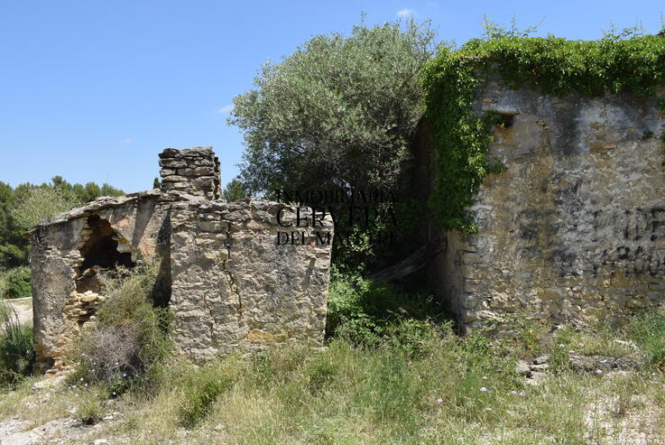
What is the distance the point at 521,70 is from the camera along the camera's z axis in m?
6.49

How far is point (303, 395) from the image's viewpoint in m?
5.31

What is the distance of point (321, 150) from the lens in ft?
29.1

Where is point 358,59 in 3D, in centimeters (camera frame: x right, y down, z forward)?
(51, -319, 899)

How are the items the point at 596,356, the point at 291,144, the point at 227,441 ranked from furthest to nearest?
1. the point at 291,144
2. the point at 596,356
3. the point at 227,441

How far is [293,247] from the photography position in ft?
20.0

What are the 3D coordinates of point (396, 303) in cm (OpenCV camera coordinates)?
(99, 125, 705)

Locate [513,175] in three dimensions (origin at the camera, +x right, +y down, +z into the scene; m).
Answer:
(2.61, -0.67, 6.58)

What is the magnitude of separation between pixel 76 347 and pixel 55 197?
17.9 meters

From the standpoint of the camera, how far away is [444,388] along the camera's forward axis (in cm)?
516

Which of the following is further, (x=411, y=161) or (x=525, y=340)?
(x=411, y=161)

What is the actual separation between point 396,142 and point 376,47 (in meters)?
2.24

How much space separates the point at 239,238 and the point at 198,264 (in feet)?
2.04

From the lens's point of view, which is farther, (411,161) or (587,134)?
(411,161)

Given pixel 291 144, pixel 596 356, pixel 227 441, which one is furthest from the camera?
pixel 291 144

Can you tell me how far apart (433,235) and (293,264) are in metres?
3.26

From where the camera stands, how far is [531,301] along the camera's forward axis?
6.58m

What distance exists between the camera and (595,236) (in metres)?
6.59

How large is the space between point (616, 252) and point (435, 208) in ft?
8.73

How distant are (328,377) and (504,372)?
2.14m

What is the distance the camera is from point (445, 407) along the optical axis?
16.2ft

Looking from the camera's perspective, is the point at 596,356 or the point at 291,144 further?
the point at 291,144

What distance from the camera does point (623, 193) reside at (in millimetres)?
6594
